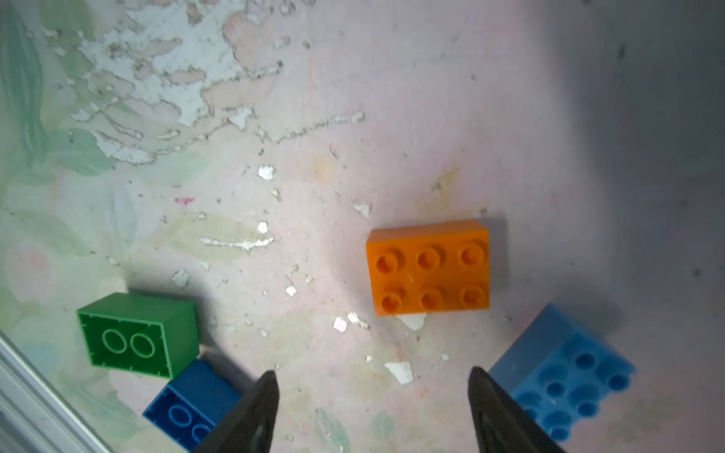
Looking at this photo, which side of the light blue brick seen at (565, 380) holds the green brick seen at (136, 335), right or left? Answer in JSON. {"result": "left"}
Were the light blue brick seen at (565, 380) dragged directly away from the gripper, would it drift right or left in this view? Answer in JSON. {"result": "right"}
Is the list [the orange lego brick seen at (429, 268), the green brick seen at (136, 335)] already sorted by image x from largest to smallest, with x growing rightward? Answer in JSON. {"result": "yes"}
Turn the photo upside down with a half-turn. Is the orange lego brick seen at (429, 268) then to the right or left of the dark blue brick seen at (187, 408)? Answer in JSON. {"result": "left"}
